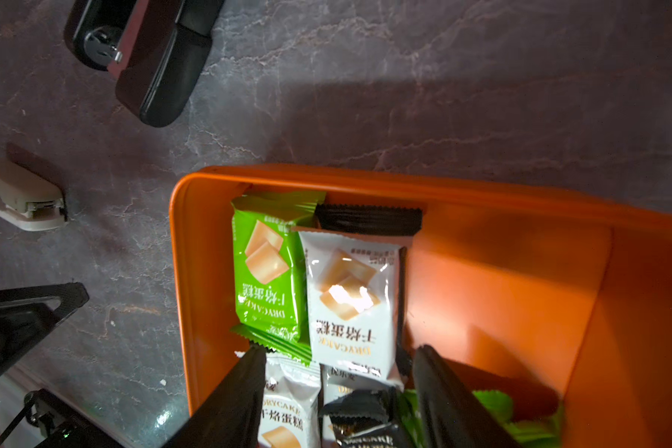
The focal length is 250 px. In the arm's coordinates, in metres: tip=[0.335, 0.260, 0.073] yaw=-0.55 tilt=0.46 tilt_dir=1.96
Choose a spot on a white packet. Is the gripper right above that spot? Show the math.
White packet: at (351, 295)
Spot straight below the gripper: (359, 321)
Offset right in the image ≈ -0.004 m
Offset up in the image ≈ 0.013 m
Image right, in the arm's axes = (cos(yaw), sin(yaw)) = (cos(-0.55), sin(-0.55)) = (0.853, -0.523)
Image up, in the arm's axes = (-sin(yaw), cos(yaw)) = (0.523, 0.853)
Move = offset right × image right + offset up × image up = -0.004 × (0.853, -0.523) + 0.013 × (0.523, 0.853) = (0.003, 0.013) m
Goal = tip + move = (0.335, 0.260) + (0.003, 0.013) = (0.338, 0.273) m
Length of the move = √(0.003² + 0.013²) = 0.013 m
Lined up (within 0.02 m)? 0.013 < 0.02, so yes
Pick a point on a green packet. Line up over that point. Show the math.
Green packet: at (267, 267)
Spot straight below the gripper: (359, 321)
Offset right in the image ≈ -0.051 m
Offset up in the image ≈ 0.019 m
Image right, in the arm's axes = (cos(yaw), sin(yaw)) = (cos(-0.55), sin(-0.55)) = (0.853, -0.523)
Image up, in the arm's axes = (-sin(yaw), cos(yaw)) = (0.523, 0.853)
Move = offset right × image right + offset up × image up = -0.051 × (0.853, -0.523) + 0.019 × (0.523, 0.853) = (-0.034, 0.043) m
Goal = tip + move = (0.335, 0.260) + (-0.034, 0.043) = (0.301, 0.303) m
Length of the move = √((-0.034)² + 0.043²) = 0.055 m
Lined up to begin with (within 0.02 m)? 0.055 ≥ 0.02, so no
